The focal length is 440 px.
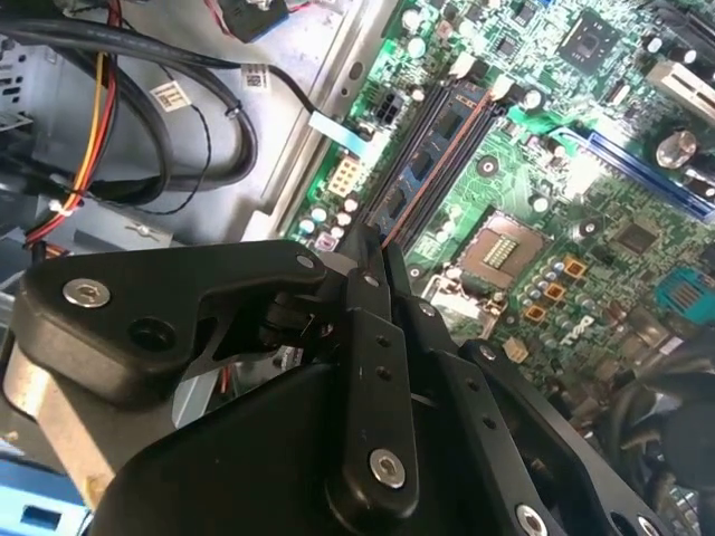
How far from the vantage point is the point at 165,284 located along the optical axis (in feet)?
0.262

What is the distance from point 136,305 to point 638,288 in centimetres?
30.1

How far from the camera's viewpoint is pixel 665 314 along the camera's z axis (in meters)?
0.270

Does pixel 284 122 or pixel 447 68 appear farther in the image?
pixel 284 122

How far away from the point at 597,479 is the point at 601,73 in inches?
8.18

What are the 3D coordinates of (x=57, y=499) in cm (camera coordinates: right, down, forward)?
(-9.0, 7.0, 13.2)

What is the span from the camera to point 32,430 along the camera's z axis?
7.0cm

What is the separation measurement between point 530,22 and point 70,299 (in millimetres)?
225

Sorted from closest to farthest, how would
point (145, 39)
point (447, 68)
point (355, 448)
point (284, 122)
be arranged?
point (355, 448) < point (145, 39) < point (447, 68) < point (284, 122)

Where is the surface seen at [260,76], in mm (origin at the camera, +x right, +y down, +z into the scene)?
(-45, -90, 208)

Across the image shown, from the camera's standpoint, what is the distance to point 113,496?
0.051m

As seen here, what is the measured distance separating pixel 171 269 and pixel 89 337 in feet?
0.078

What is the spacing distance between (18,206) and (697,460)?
347mm

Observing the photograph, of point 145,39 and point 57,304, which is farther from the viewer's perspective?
point 145,39

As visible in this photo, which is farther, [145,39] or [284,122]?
[284,122]

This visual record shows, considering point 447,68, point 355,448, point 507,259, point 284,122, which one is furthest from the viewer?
point 507,259

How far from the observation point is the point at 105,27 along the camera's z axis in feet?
0.607

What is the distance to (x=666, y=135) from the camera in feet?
0.757

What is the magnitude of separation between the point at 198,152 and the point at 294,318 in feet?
0.582

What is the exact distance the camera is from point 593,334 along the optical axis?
0.980 feet

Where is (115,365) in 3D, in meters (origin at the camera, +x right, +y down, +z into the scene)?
(-0.035, 0.014, 0.063)

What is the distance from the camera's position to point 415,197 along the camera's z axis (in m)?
0.240

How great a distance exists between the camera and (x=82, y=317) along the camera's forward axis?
6.5cm
